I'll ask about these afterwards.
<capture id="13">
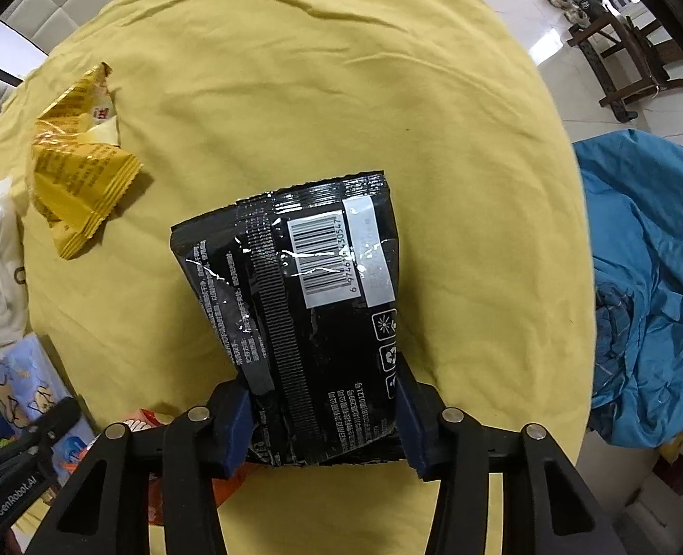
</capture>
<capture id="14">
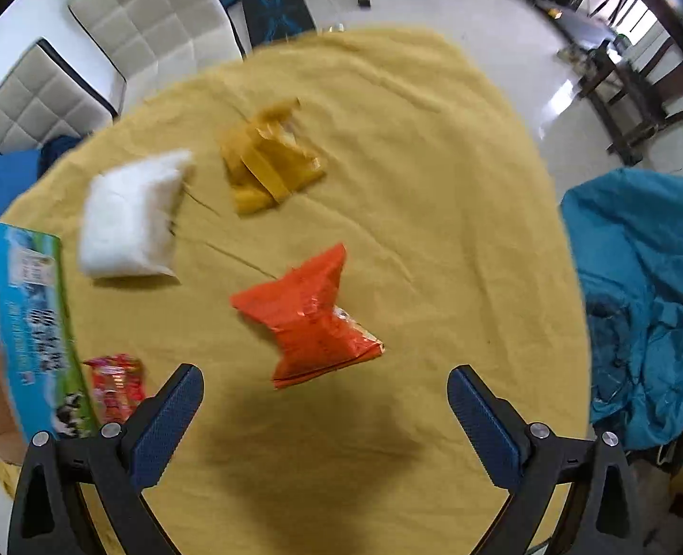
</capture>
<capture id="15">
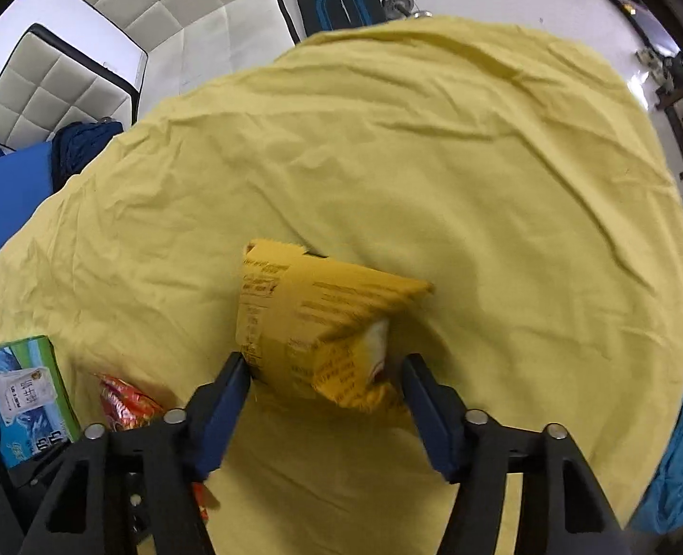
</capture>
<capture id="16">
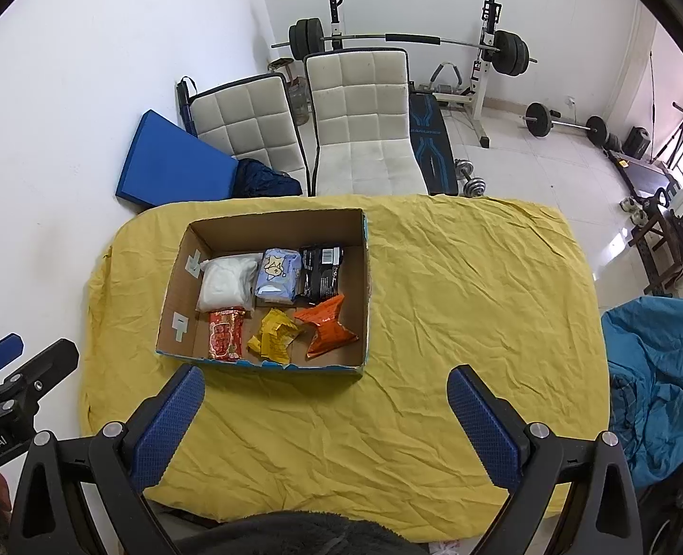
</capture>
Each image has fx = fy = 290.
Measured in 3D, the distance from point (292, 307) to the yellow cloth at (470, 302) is 325 millimeters.
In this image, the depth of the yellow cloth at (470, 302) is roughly 500 millimeters.
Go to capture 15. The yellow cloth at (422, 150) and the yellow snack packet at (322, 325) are 85 millimeters apart.
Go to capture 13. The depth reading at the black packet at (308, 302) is 82 millimeters.
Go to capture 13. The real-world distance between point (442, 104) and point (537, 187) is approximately 55 millimeters.
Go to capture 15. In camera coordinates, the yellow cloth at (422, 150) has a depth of 117 millimeters.
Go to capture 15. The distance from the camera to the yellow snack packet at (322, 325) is 99 millimeters.
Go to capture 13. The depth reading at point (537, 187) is 104 millimeters.
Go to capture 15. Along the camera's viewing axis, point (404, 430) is 128 millimeters out.
